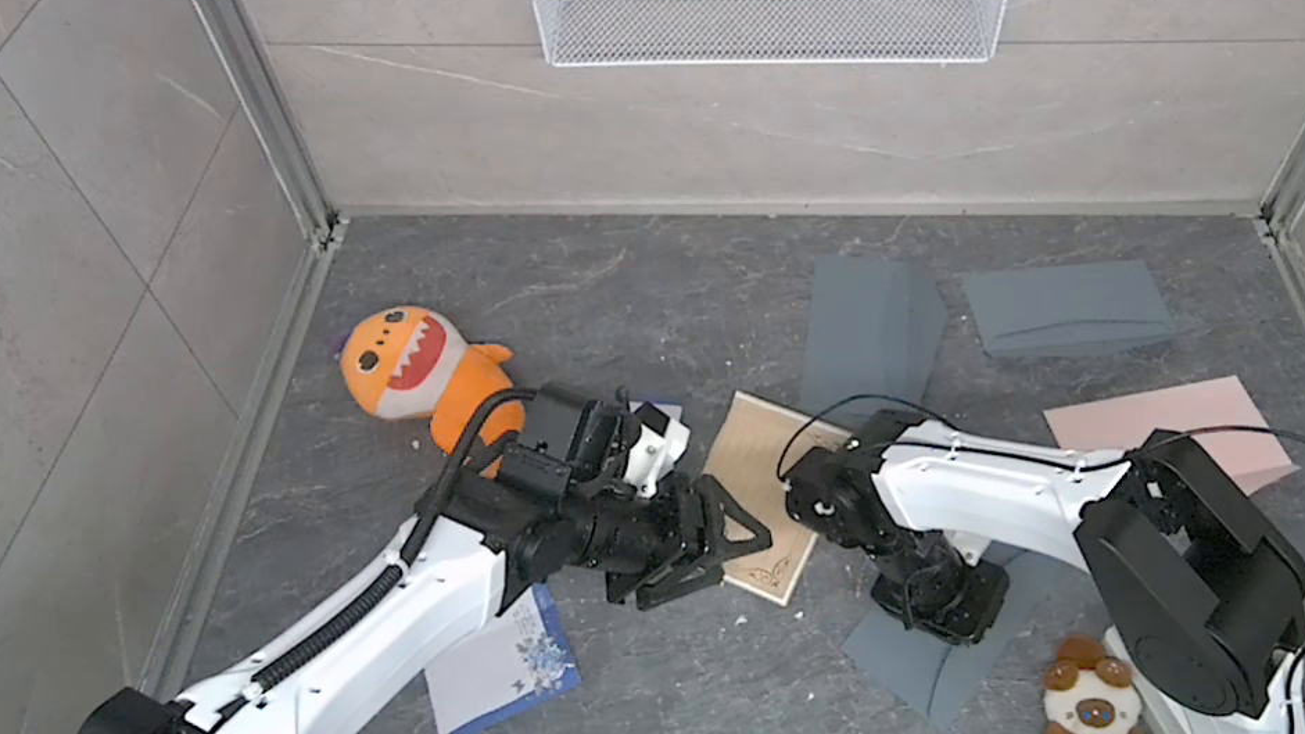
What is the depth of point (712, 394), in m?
1.067
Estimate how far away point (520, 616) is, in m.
0.910
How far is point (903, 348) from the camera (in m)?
1.099
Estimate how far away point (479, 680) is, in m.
0.871
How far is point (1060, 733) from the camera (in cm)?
83.3
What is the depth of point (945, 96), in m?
1.146
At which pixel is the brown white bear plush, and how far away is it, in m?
(1094, 704), 0.829 m
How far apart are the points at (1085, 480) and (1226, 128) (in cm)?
78.3
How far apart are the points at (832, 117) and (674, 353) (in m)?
0.326
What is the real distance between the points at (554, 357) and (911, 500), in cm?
53.9
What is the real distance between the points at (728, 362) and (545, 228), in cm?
30.2
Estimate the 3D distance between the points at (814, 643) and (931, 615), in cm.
13.4
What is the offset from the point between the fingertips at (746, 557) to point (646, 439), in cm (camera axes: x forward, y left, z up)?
-1.1, 7.8, 9.5
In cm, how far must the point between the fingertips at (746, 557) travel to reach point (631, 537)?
12.5
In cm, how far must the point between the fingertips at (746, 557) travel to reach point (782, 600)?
13.7
